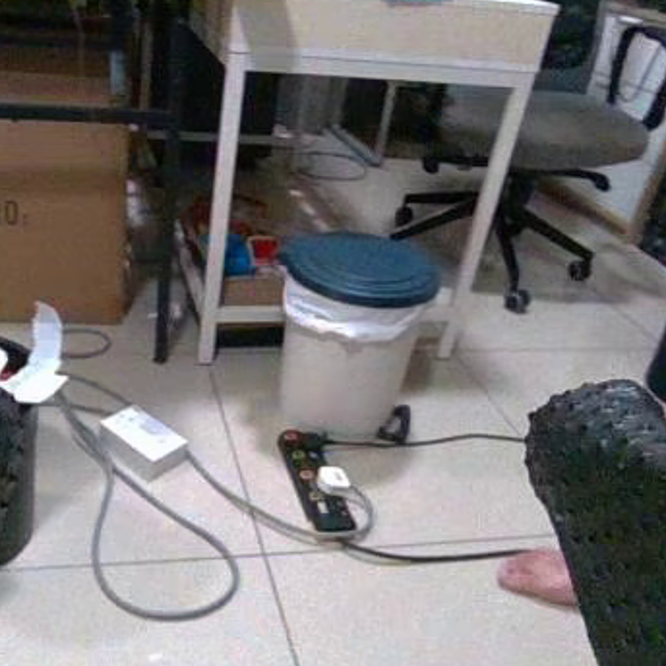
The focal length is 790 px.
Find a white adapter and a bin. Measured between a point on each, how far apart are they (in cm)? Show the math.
White adapter: pixel (140, 440), depth ≈ 128.2 cm
Bin: pixel (361, 289), depth ≈ 121.9 cm
Offset across the image ≈ 42.5 cm
Depth offset = 128.2 - 121.9 = 6.3 cm
Total distance = sqrt(offset across the image^2 + depth offset^2) = sqrt(42.5^2 + 6.3^2) = 43.0 cm
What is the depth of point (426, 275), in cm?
127.0
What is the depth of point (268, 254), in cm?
160.5
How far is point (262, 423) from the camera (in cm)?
140.9
